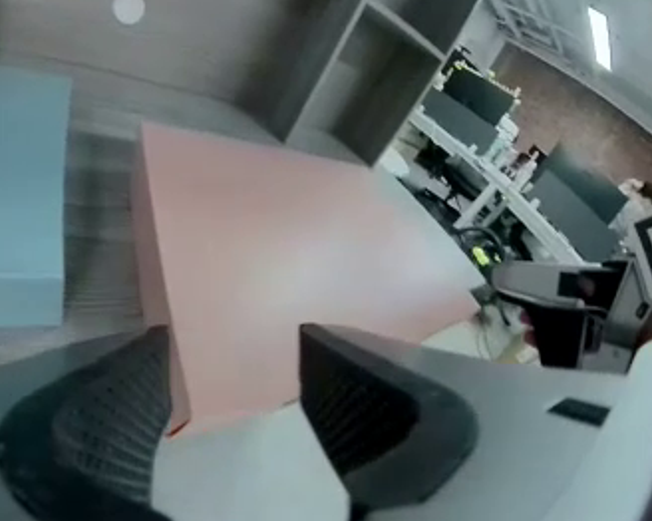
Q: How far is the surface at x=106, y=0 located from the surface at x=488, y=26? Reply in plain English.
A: Measured point to point, the surface at x=106, y=0 and the surface at x=488, y=26 are 18.1 feet apart.
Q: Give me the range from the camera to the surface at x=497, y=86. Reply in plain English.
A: Relative to the camera, the surface at x=497, y=86 sits at a depth of 6.7 feet.
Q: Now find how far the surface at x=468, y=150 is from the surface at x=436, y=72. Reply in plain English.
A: Between the surface at x=436, y=72 and the surface at x=468, y=150, the distance is 6.5 feet.
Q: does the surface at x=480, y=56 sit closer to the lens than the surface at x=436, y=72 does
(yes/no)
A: no
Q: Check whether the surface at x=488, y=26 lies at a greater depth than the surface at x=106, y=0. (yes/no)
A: yes
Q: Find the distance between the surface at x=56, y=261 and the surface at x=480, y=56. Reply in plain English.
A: The surface at x=56, y=261 and the surface at x=480, y=56 sit about 19.0 feet from each other.
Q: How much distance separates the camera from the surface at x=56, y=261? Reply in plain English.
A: The distance from the camera to the surface at x=56, y=261 comes out to 0.4 feet.
